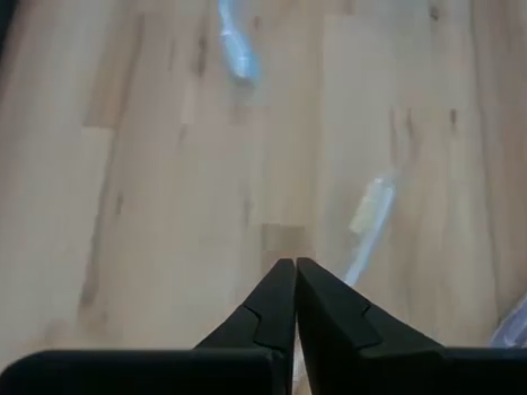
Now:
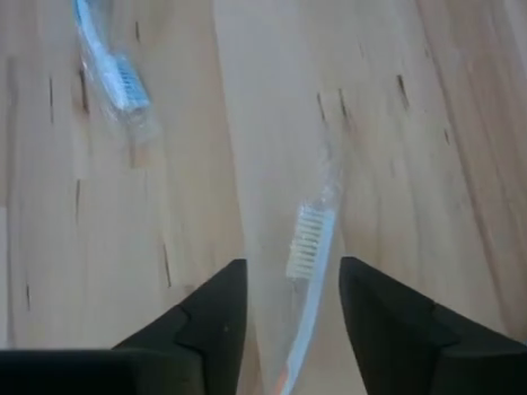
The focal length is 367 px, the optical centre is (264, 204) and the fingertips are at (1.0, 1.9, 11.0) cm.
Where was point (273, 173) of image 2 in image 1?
[350, 154]
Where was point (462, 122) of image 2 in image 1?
[491, 154]
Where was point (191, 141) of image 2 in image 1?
[287, 115]
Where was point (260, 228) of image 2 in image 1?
[332, 193]
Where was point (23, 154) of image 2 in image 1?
[137, 91]
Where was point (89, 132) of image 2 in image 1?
[201, 88]
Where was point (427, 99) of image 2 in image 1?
[470, 132]
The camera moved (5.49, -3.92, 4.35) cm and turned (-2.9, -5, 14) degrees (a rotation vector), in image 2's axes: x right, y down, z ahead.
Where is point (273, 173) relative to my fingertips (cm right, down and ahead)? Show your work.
Match in image 1: (350, 154)
Lens distortion: small
Corrected for the turn = (350, 154) rotated by (2.9, 5, -14) degrees = (368, 110)
Parallax in x = 368 - 273 = 95 px
Pixels from centre = 368 - 264 = 104 px
Depth = (focal length * move right - pixels from centre * move ahead) / parallax = (367 * 5.49 - 104 * 4.35) / 95 = (2014.83 - 452.4) / 95 = 1562.43 / 95 = 16.4 cm
Right of the camera = (x - centre x) * depth / focal length = (273 - 264) * 16.4 / 367 = 0.4 cm
Down from the camera = (y - centre y) * depth / focal length = (173 - 204) * 16.4 / 367 = -1.4 cm
Offset = (right, down, depth) - fingertips = (0.4, -1.4, 16.4) - (1.0, 1.9, 11.0) = (-0.6, -3.3, 5.4) cm
Between the fingers? no
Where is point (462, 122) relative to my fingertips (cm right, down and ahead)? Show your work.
Match in image 1: (491, 154)
Lens distortion: small
Corrected for the turn = (491, 154) rotated by (2.9, 5, -14) degrees = (518, 70)
Parallax in x = 518 - 462 = 56 px
Pixels from centre = 518 - 264 = 254 px
Depth = (focal length * move right - pixels from centre * move ahead) / parallax = (367 * 5.49 - 254 * 4.35) / 56 = (2014.83 - 1104.9) / 56 = 909.93 / 56 = 16.2 cm
Right of the camera = (x - centre x) * depth / focal length = (462 - 264) * 16.2 / 367 = 8.7 cm
Down from the camera = (y - centre y) * depth / focal length = (122 - 204) * 16.2 / 367 = -3.6 cm
Offset = (right, down, depth) - fingertips = (8.7, -3.6, 16.2) - (1.0, 1.9, 11.0) = (7.7, -5.5, 5.2) cm
Between the fingers? no
